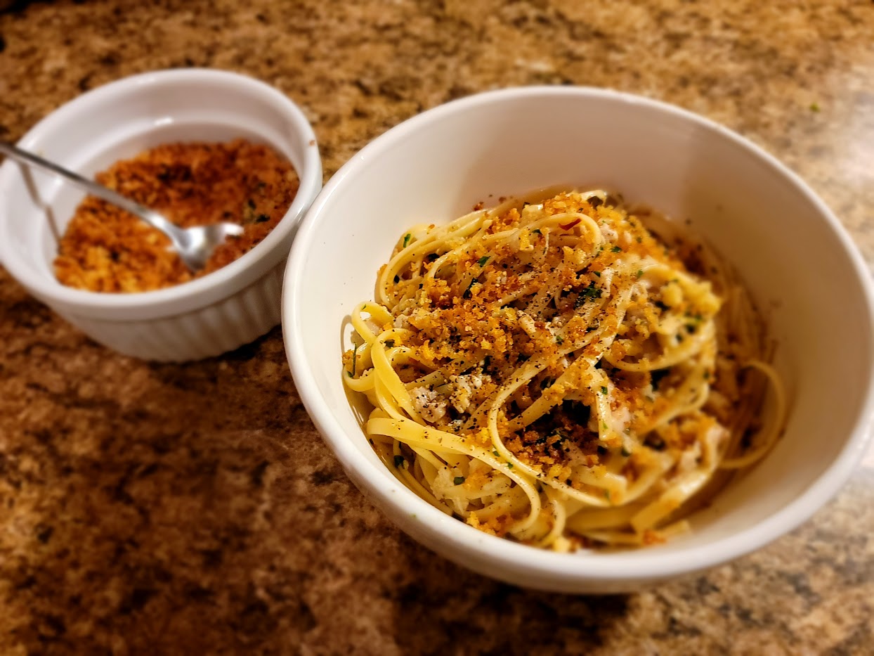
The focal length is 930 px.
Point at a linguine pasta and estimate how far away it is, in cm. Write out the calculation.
Position in the image: (564, 372)
Edge pixels: (354, 337), (784, 408)
Size in the image = sqrt((784 - 354)**2 + (408 - 337)**2) = 436 px
Physical size ~ 10.2 cm
Depth = focal length * physical size / size in the image = 930 * 10.2 / 436 = 21.8 cm
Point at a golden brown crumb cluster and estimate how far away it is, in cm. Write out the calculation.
Position in the image: (182, 202)
Edge pixels: (54, 265), (290, 164)
Size in the image = sqrt((290 - 54)**2 + (265 - 164)**2) = 257 px
Physical size ~ 7.5 cm
Depth = focal length * physical size / size in the image = 930 * 7.5 / 257 = 27.1 cm
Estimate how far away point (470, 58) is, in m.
0.313
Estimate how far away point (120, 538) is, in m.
0.238
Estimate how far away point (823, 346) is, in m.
0.219
